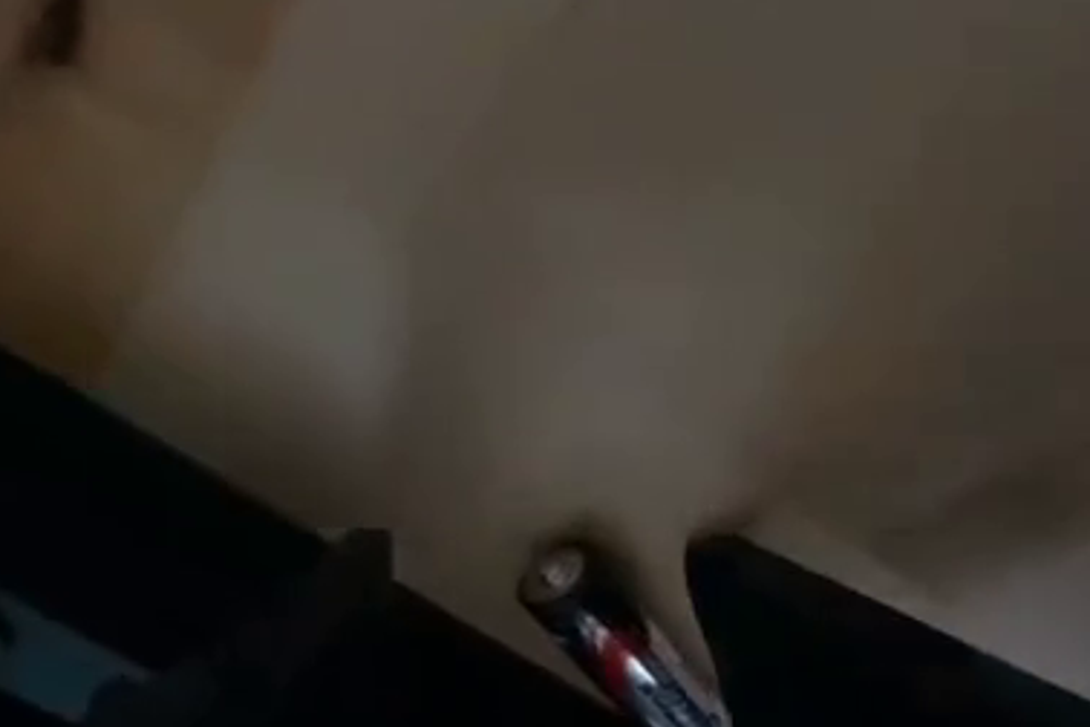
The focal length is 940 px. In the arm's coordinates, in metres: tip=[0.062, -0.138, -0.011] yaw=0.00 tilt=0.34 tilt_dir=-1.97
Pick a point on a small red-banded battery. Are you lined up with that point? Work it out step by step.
Small red-banded battery: pixel (644, 714)
Where the gripper would land: (548, 574)
Error right in the image ≈ 0.013 m
Error up in the image ≈ -0.015 m
Image right, in the arm's axes = (cos(yaw), sin(yaw)) = (cos(0.00), sin(0.00)) = (1.000, 0.000)
Image up, in the arm's axes = (-sin(yaw), cos(yaw)) = (0.000, 1.000)
Move = error right · image right + error up · image up = 0.013 · (1.000, 0.000) + (-0.015) · (0.000, 1.000) = (0.013, -0.015) m
Target = tip + move = (0.062, -0.138) + (0.013, -0.015) = (0.075, -0.153) m
Length of the move = √(0.013² + (-0.015)²) = 0.01985 m
Lined up (within 0.02 m)? 0.01985 < 0.02, so yes
